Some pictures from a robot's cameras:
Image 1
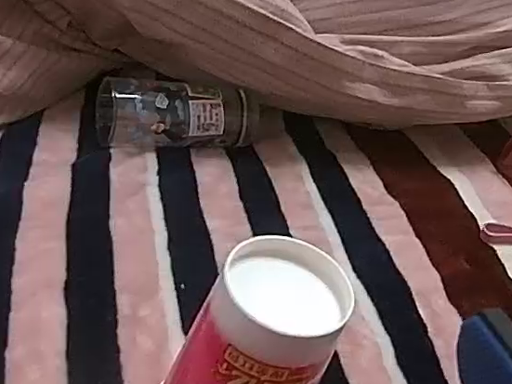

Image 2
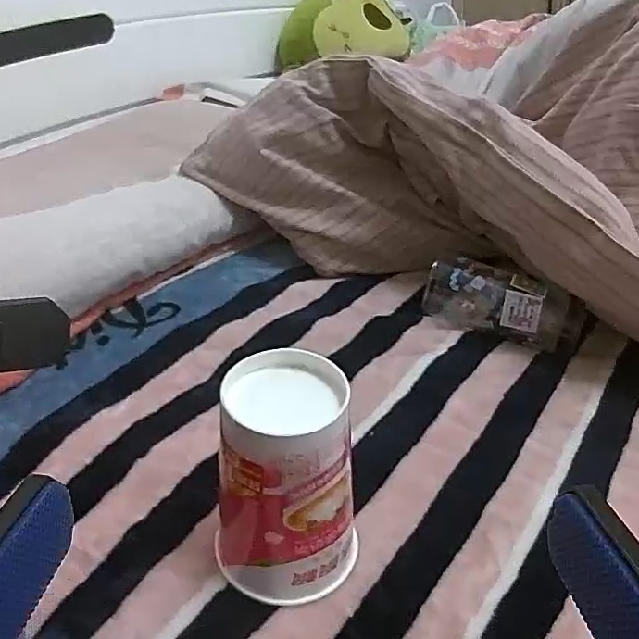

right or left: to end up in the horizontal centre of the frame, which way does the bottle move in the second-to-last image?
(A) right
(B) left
A
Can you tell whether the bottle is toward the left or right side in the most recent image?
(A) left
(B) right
B
